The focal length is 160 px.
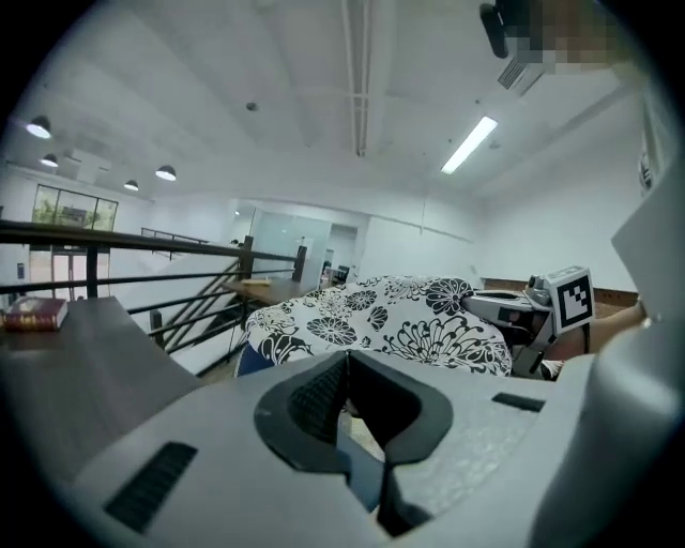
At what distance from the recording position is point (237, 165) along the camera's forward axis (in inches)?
121.12

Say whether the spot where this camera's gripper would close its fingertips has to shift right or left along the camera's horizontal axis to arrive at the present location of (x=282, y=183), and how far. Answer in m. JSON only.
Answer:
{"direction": "left", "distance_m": 1.336}

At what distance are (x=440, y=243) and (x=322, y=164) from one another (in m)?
2.92

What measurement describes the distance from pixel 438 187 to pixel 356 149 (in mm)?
1825

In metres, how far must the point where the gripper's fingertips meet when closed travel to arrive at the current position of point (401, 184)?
3.49

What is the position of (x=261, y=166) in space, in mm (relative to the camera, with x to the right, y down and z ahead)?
(-1866, -2443, 3063)

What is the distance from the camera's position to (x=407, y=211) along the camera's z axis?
294.8cm

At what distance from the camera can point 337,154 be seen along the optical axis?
290.7cm

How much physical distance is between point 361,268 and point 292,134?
3.38m

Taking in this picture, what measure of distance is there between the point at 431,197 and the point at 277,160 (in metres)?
3.39

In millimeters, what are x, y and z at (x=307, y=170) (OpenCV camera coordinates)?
(-749, -2152, 3012)

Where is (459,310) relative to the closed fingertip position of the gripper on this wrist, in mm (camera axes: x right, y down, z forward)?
(161, 2, 93)

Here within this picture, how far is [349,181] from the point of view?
2.97 meters

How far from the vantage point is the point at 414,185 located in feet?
9.32

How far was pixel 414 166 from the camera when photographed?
9.024ft

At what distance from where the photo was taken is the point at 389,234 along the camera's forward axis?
3.06m

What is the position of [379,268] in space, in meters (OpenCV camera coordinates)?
(0.719, -0.103, 3.186)

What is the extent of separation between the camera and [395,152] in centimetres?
272.9

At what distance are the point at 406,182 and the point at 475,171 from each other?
1709mm

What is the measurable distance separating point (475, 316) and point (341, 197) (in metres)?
3.27

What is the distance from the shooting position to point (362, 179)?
2.93 m
